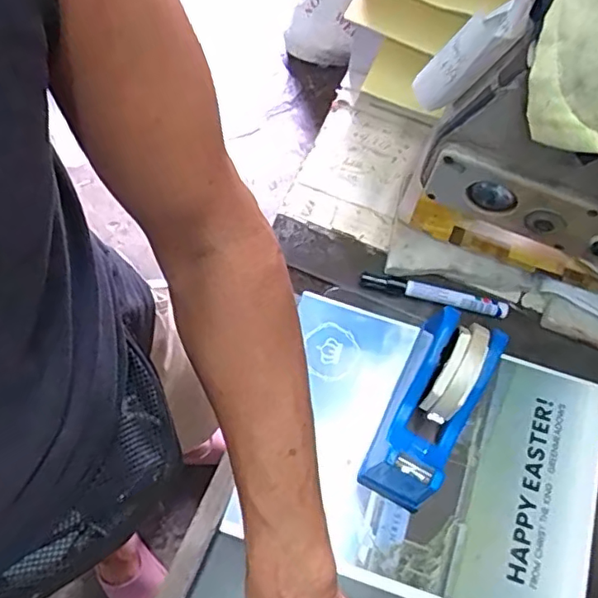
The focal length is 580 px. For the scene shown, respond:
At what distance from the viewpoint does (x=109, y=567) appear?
1.224 meters

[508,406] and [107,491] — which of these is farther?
[508,406]

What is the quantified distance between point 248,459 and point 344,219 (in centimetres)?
32.5

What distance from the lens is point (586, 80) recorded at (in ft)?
1.077

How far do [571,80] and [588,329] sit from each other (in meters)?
0.299

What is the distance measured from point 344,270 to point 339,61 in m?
1.369

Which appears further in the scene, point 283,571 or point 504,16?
point 504,16

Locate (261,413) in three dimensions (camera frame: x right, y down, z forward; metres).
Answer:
(-0.023, 0.070, 0.355)

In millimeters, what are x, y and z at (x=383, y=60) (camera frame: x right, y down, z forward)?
(85, -240, 580)

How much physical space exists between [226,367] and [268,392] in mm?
30

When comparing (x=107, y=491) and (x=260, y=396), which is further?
(x=107, y=491)

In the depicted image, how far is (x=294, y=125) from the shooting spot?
1.870 metres

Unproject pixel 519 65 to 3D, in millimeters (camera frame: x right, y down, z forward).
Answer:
(136, -144, 356)

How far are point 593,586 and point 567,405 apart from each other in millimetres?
151

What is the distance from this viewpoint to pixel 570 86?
1.086 feet

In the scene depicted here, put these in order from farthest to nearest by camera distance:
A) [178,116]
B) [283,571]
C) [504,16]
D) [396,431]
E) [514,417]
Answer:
[514,417]
[396,431]
[504,16]
[283,571]
[178,116]

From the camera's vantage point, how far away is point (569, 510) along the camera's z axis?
1.653ft

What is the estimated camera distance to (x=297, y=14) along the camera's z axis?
1.833 metres

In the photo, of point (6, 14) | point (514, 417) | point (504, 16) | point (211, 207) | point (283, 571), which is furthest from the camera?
point (514, 417)

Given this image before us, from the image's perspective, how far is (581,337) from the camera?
0.556 metres

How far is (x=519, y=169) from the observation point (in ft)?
1.362

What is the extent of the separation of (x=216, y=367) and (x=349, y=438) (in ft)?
0.674

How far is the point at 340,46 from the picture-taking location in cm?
174.7
